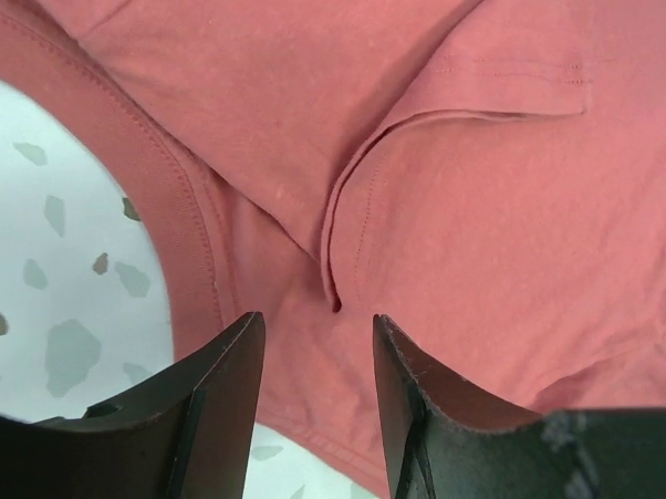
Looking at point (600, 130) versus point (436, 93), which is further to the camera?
point (600, 130)

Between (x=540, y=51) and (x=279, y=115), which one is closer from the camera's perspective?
(x=279, y=115)

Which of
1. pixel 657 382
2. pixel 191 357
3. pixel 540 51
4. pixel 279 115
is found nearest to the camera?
pixel 191 357

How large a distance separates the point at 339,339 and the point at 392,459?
0.11 meters

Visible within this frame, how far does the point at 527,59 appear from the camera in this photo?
0.19 metres

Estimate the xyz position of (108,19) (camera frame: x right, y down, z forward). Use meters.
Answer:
(-0.070, -0.072, 0.134)

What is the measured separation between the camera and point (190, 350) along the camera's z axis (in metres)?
0.18

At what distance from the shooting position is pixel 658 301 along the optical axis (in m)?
0.26

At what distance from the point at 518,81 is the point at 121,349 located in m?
0.21

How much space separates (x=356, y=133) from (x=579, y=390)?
20.5 cm

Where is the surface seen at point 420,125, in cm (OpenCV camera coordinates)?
(3.8, -5.3, 18.5)

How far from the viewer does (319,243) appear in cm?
18.6

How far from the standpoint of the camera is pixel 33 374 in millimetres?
173

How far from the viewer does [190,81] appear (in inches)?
6.01

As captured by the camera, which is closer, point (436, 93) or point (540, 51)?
point (436, 93)

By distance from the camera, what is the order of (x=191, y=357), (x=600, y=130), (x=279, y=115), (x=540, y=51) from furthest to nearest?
(x=600, y=130)
(x=540, y=51)
(x=279, y=115)
(x=191, y=357)

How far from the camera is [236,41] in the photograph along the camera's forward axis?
15.5cm

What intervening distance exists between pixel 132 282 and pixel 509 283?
0.589 ft

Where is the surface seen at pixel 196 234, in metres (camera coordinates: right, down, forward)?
(-0.054, -0.006, 0.171)

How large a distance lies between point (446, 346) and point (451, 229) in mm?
63

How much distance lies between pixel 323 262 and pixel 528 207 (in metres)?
0.11

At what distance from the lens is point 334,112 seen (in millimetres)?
173

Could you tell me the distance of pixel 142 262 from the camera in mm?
171
